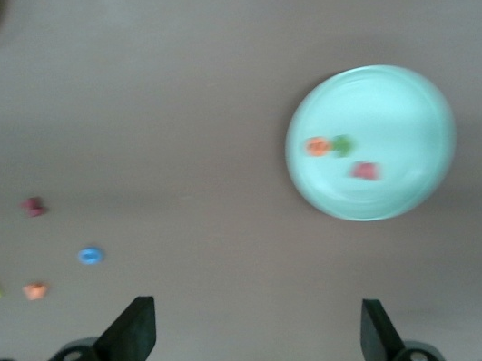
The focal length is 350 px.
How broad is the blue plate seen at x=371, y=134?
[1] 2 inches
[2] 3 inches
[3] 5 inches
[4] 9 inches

[4]

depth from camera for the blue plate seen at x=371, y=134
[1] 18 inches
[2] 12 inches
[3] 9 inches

[1]

